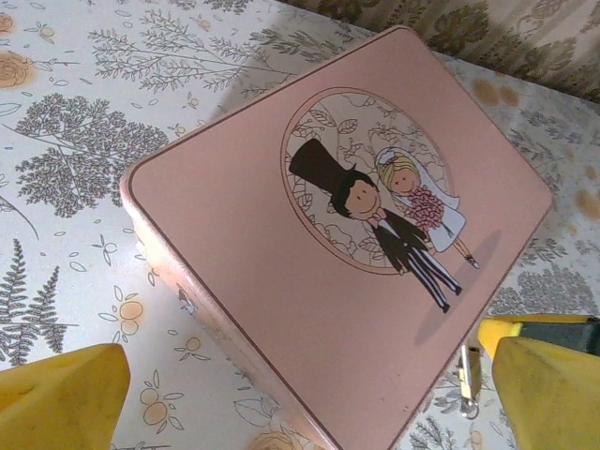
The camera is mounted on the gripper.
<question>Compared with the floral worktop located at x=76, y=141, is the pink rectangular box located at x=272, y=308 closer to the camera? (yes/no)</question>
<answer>Yes.</answer>
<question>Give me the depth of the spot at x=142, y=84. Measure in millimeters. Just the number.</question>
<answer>275</answer>
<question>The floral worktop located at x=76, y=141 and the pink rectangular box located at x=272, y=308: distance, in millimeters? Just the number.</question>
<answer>185</answer>
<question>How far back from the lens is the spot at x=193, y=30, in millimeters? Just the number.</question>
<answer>309</answer>
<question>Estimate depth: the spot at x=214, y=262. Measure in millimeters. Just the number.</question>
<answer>165</answer>
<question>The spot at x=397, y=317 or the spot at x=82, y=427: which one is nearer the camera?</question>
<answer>spot at x=82, y=427</answer>
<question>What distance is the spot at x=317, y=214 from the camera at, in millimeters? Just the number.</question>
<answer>192</answer>
